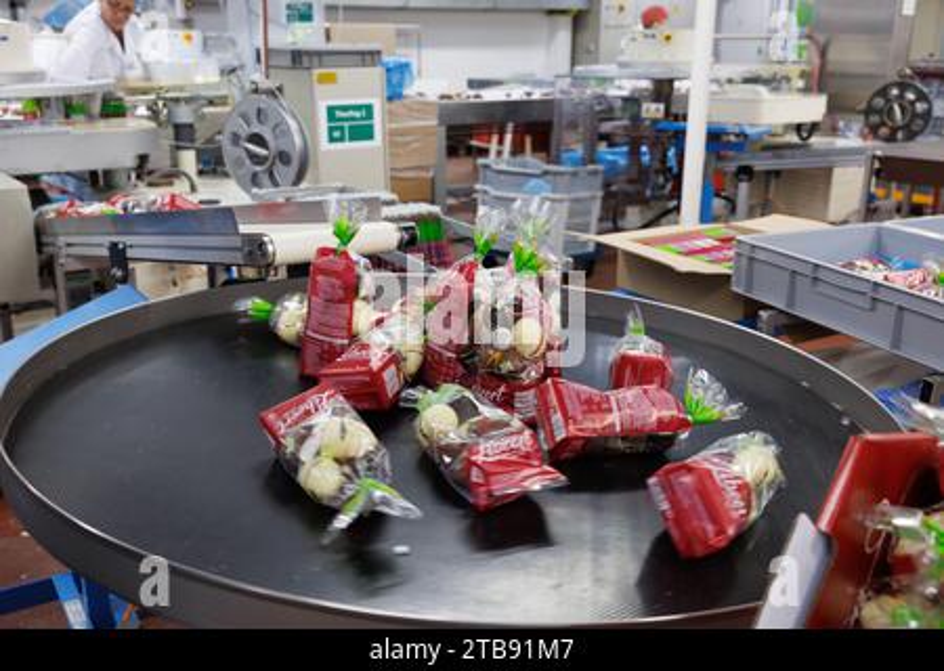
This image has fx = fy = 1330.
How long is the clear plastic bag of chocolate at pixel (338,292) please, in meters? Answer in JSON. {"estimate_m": 0.2}
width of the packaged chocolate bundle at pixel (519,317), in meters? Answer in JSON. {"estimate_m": 0.1}
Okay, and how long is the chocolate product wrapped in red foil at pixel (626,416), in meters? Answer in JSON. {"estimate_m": 0.2}
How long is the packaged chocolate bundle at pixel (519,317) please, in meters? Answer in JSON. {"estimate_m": 0.2}
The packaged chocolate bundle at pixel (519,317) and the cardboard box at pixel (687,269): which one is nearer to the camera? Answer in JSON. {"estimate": "packaged chocolate bundle"}
